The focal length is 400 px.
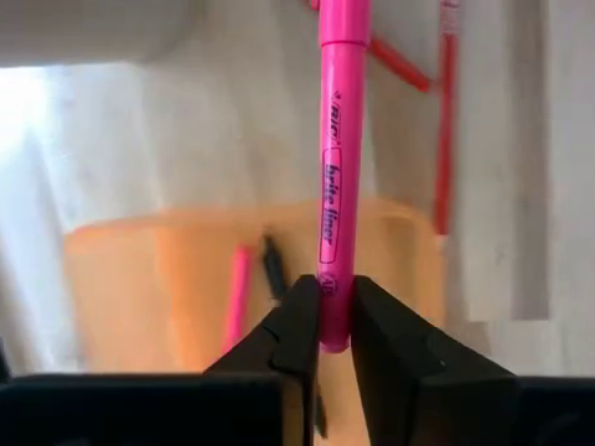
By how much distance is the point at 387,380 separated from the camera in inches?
2.79

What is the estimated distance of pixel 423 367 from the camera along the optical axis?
6.0 centimetres

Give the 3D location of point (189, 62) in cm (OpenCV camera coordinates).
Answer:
(-6.3, -9.3, 23.3)

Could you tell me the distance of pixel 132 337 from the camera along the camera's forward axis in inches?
11.65

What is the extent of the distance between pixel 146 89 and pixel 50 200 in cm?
11.1

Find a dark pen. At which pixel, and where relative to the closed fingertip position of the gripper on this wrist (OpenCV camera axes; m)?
(274,268), offset (-0.026, 0.008, 0.140)

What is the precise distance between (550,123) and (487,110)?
31mm

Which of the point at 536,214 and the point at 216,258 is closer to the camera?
the point at 536,214

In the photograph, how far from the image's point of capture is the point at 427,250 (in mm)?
227

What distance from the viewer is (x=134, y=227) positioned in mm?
271

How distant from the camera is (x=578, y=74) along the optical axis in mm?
187

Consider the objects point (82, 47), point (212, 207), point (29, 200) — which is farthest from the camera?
point (29, 200)

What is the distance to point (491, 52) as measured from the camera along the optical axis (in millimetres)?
194

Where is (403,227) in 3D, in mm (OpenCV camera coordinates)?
(60, 2, 227)

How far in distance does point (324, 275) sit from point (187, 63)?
0.612 feet

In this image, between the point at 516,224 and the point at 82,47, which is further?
the point at 516,224

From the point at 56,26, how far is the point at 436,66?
168mm

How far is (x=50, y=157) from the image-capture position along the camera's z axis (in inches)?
10.79

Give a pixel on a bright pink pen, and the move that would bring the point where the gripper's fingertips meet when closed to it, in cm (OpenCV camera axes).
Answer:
(337, 161), offset (-0.3, -3.4, -1.9)
